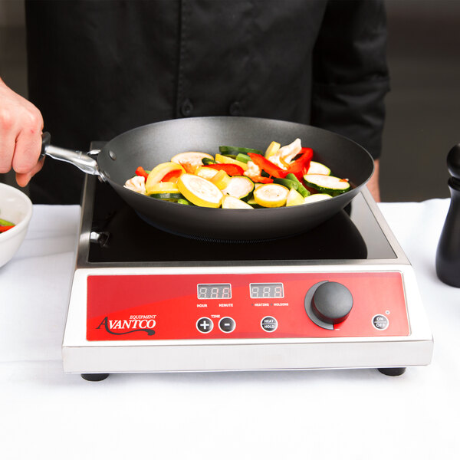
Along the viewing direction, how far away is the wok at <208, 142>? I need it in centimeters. 100.5 centimetres
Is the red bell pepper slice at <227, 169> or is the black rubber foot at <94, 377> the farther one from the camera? The red bell pepper slice
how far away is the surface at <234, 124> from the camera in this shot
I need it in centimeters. 100.5 centimetres
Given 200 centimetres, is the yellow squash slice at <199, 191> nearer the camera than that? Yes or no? Yes
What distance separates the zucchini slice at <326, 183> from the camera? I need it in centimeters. 91.2 centimetres
